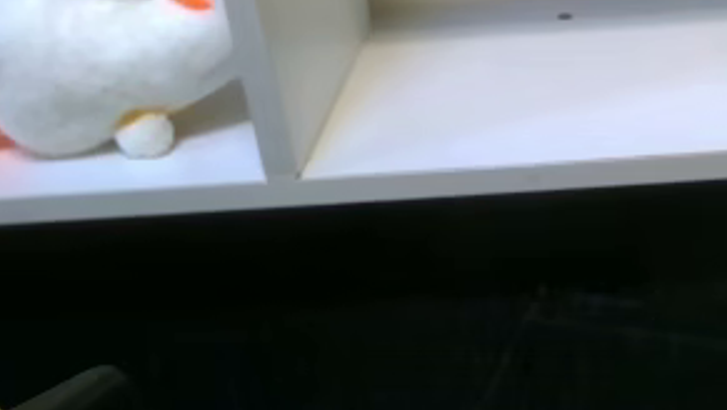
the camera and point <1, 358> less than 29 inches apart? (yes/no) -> Yes
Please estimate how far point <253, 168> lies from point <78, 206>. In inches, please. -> 2.7 inches
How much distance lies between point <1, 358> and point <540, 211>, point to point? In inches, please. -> 10.6 inches
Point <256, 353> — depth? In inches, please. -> 15.3 inches
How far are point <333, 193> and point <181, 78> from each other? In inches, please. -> 3.3 inches
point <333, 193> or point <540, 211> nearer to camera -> Point <333, 193>
